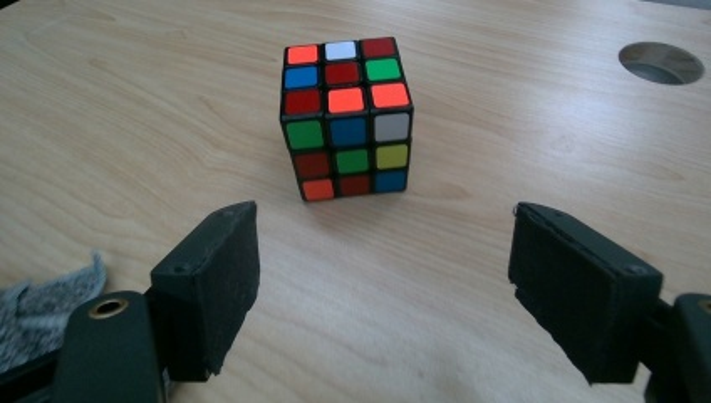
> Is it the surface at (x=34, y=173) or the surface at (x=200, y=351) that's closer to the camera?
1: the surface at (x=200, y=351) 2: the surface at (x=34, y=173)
1
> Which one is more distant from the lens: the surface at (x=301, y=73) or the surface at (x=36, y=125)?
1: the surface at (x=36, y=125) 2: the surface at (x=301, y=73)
1
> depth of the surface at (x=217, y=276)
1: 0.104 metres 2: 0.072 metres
2
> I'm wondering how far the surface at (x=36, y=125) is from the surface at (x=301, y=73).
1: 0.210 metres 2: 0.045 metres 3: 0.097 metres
1
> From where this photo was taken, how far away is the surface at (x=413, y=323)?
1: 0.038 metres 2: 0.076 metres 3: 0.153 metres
3
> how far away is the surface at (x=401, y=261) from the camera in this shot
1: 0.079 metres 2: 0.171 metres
2
